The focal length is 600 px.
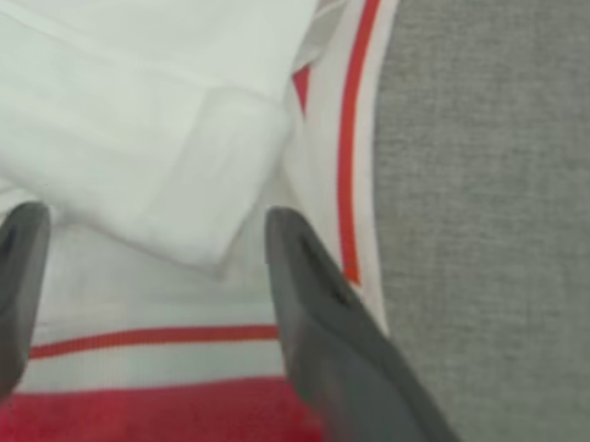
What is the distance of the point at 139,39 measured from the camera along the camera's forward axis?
4.85 inches

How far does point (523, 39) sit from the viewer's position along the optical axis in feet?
0.501

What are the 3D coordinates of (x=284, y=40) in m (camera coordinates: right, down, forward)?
(-0.002, -0.037, 0.121)

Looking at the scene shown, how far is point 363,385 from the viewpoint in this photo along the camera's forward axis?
7.9 cm

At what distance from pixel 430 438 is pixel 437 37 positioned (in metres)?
0.106

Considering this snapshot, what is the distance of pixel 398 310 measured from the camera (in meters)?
0.143

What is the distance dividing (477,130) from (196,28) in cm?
7.0

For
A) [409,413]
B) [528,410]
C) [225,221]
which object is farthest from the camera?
[528,410]

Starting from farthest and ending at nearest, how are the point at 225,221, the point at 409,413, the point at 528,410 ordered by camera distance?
the point at 528,410
the point at 225,221
the point at 409,413

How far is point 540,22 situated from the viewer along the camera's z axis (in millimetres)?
154

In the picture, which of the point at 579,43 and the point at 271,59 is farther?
the point at 579,43

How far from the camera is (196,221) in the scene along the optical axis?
108 mm

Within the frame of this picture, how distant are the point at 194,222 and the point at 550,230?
0.083 meters

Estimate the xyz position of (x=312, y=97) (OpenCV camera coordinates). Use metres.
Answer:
(0.004, -0.029, 0.140)

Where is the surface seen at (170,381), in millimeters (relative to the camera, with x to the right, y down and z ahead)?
(-26, 34, 124)

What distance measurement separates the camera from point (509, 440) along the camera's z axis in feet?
0.462

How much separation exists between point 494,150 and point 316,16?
51 mm

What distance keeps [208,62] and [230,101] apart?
0.043ft

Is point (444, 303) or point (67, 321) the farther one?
point (444, 303)

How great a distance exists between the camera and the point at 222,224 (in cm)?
11.1

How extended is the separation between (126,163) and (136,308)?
0.033m

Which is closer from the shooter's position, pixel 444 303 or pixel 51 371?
pixel 51 371

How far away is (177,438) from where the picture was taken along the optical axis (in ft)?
0.399
